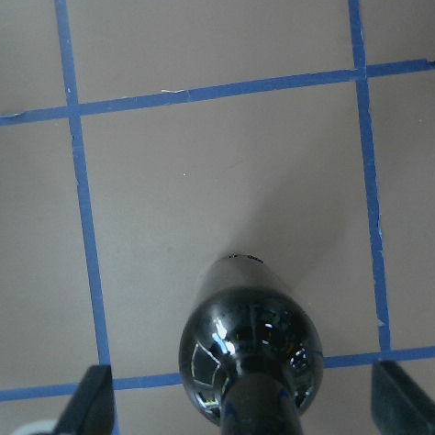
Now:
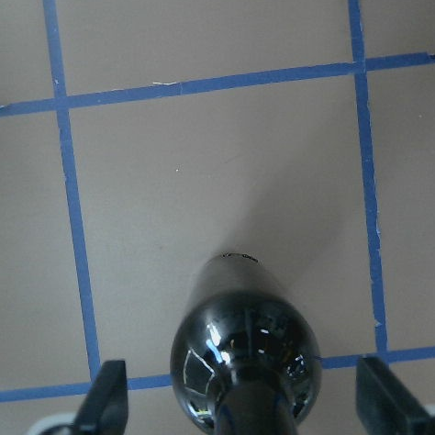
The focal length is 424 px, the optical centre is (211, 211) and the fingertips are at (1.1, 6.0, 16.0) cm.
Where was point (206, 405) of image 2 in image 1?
[214, 395]
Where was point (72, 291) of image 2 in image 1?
[84, 292]
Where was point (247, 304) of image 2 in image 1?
[251, 299]
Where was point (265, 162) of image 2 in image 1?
[270, 166]
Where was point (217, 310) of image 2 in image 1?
[222, 305]
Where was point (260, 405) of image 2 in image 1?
[264, 395]
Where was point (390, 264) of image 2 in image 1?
[392, 265]
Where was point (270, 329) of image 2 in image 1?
[273, 324]
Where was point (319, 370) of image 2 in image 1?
[321, 364]
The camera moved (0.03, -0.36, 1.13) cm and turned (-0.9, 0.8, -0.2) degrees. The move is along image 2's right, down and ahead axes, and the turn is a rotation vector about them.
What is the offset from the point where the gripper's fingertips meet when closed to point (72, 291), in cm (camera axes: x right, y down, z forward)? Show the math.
In image 1: (84, 292)
Lens distortion: small
Corrected for the turn = (84, 292) rotated by (0.9, -0.8, 0.2) degrees = (78, 285)
Disparity in x = 78 - 72 = 6 px, too small to triangulate
Estimated depth ≈ 35.6 cm
Right of the camera = (x - centre x) × depth / focal length = (72 - 211) × 35.6 / 424 = -11.7 cm
Down from the camera = (y - centre y) × depth / focal length = (291 - 211) × 35.6 / 424 = 6.7 cm
From the fingertips = (right, down, depth) - fingertips = (-11.7, 6.7, 35.6) - (1.1, 6.0, 16.0) = (-12.8, 0.7, 19.6) cm
If I closed now, would that point be between the fingertips? no
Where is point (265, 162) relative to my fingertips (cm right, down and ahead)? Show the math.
In image 1: (270, 166)
Lens distortion: small
Corrected for the turn = (270, 166) rotated by (0.9, -0.8, 0.2) degrees = (264, 160)
Disparity in y = 160 - 162 = -2 px, too small to triangulate
Estimated depth ≈ 34.5 cm
Right of the camera = (x - centre x) × depth / focal length = (265 - 211) × 34.5 / 424 = 4.4 cm
Down from the camera = (y - centre y) × depth / focal length = (162 - 211) × 34.5 / 424 = -4.0 cm
From the fingertips = (right, down, depth) - fingertips = (4.4, -4.0, 34.5) - (1.1, 6.0, 16.0) = (3.3, -10.0, 18.5) cm
If I closed now, would that point be between the fingertips? no
